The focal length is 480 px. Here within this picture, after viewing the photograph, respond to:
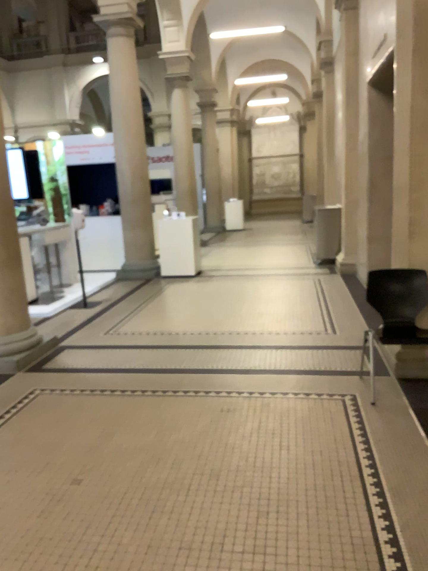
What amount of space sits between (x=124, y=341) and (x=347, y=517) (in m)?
3.01

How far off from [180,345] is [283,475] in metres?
2.24

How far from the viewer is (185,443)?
2.81 m

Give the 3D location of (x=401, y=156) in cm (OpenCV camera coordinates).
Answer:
(147, -96, 375)

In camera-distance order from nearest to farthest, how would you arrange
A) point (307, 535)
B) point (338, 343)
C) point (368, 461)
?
1. point (307, 535)
2. point (368, 461)
3. point (338, 343)

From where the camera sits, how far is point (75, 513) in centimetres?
225

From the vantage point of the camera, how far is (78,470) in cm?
259

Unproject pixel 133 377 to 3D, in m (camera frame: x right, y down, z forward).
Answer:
(-0.64, 0.79, 3.87)

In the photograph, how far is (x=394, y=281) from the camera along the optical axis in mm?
3467

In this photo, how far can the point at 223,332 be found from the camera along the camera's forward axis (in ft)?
15.8

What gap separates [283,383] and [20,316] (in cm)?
253

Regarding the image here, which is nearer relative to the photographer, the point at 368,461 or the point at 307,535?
the point at 307,535

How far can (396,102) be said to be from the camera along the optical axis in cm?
370

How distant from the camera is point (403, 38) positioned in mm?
3438

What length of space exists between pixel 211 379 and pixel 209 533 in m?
1.69

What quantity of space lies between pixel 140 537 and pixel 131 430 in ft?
3.16

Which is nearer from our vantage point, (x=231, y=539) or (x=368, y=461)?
(x=231, y=539)

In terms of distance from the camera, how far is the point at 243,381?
12.0 feet

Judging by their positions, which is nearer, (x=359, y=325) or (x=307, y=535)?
(x=307, y=535)

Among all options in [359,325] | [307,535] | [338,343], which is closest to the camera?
[307,535]

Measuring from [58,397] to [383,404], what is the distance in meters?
2.30

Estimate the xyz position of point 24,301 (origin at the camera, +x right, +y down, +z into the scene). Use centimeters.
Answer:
(-187, 22, 478)

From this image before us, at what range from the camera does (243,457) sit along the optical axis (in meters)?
2.64
